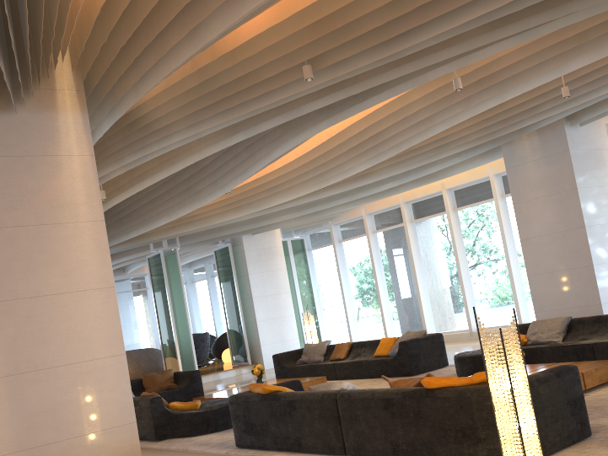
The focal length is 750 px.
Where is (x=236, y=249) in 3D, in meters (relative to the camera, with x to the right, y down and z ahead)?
(-1.78, 0.56, 19.69)

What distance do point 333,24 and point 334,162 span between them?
614cm

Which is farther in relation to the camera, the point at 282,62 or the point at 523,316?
the point at 523,316

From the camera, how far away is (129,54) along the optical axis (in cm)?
638

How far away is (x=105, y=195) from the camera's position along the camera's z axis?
11.2 m

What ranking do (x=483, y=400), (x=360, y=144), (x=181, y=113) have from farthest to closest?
(x=360, y=144) > (x=181, y=113) > (x=483, y=400)

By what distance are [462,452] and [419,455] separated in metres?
0.46

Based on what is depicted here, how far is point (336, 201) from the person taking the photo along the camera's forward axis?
16.6 metres

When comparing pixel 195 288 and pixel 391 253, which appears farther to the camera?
pixel 195 288

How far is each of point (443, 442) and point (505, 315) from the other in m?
11.3

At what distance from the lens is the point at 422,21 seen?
6.43 metres

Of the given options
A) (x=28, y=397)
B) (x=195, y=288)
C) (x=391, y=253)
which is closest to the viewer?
(x=28, y=397)

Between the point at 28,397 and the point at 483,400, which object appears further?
the point at 28,397

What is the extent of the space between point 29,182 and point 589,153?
9176mm

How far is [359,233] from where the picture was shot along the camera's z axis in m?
19.9

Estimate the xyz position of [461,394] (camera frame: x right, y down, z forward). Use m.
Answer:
(1.17, 1.23, 5.50)

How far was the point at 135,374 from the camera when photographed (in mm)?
20095

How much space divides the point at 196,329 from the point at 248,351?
7707 mm

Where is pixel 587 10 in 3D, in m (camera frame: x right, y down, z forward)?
(2.55, -1.96, 6.79)

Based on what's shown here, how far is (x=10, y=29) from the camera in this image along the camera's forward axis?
525 cm

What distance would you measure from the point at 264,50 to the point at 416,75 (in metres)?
1.75

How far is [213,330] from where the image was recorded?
26.0 metres

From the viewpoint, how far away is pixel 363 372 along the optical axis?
499 inches
